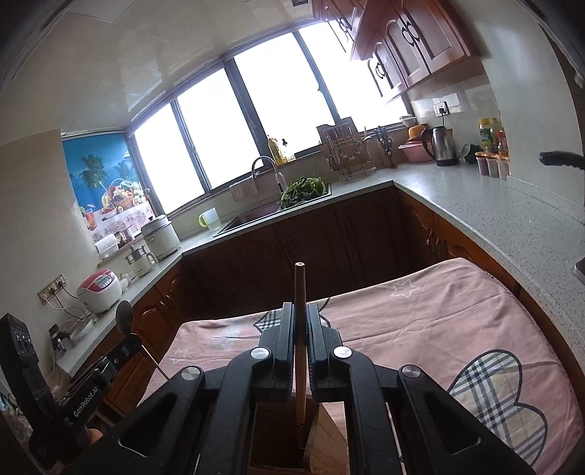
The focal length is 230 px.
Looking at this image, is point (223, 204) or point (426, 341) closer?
point (426, 341)

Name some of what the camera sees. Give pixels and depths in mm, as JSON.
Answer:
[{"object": "grey kitchen counter", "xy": [475, 197], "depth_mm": 530}, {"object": "wooden holder", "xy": [329, 439], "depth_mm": 155}, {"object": "chopstick", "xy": [300, 329], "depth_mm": 106}]

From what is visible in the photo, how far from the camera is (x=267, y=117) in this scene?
1.671 m

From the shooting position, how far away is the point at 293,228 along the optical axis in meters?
1.250

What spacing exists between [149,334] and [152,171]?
1.804 m

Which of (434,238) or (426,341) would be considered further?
(434,238)

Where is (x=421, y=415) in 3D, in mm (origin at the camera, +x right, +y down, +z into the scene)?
(35, 47, 43)

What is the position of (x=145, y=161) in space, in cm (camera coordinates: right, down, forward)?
(-166.6, -97.7, 191.8)

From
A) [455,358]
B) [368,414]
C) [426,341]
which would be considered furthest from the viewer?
[426,341]

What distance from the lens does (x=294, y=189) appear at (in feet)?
4.713

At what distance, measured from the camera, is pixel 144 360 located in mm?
884

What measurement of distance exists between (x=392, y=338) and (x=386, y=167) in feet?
4.523

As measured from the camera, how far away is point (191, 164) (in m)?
1.904

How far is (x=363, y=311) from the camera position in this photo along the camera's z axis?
1.383ft

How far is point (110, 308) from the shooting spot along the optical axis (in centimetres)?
93.7

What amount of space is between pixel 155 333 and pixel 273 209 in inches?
43.45

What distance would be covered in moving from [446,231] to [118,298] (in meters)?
1.627

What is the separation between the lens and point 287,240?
1.287 metres
